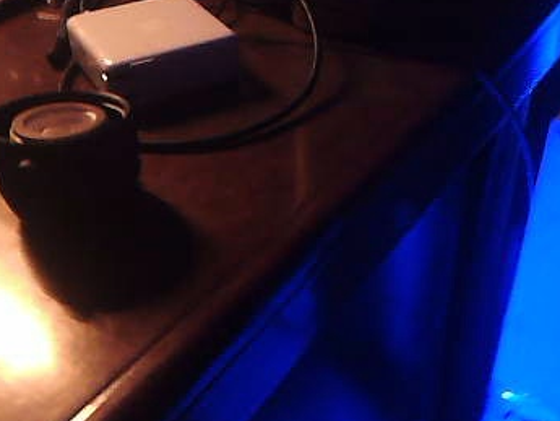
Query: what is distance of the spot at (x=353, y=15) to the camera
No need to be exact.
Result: 48 centimetres
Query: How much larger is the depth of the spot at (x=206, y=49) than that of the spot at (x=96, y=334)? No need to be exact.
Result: 15 centimetres
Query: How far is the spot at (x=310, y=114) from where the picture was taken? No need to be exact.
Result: 40 centimetres
